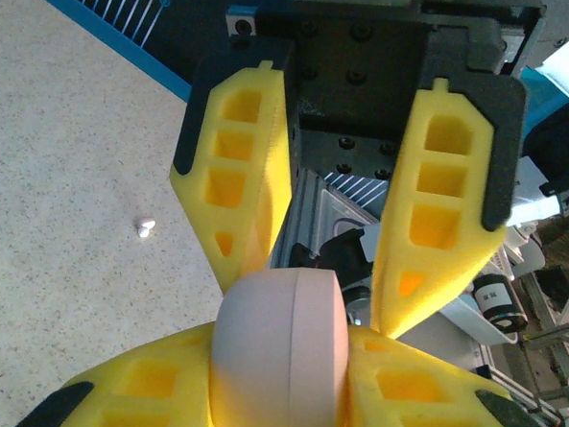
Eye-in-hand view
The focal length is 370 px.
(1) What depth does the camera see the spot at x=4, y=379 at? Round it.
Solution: roughly 11 inches
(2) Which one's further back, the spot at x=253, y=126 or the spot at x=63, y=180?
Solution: the spot at x=63, y=180
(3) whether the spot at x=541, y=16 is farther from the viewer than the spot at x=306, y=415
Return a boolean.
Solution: true
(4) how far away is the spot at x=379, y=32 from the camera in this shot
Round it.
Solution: roughly 4 inches
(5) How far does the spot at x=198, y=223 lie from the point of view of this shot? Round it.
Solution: roughly 4 inches
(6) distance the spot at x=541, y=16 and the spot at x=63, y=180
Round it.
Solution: roughly 18 inches
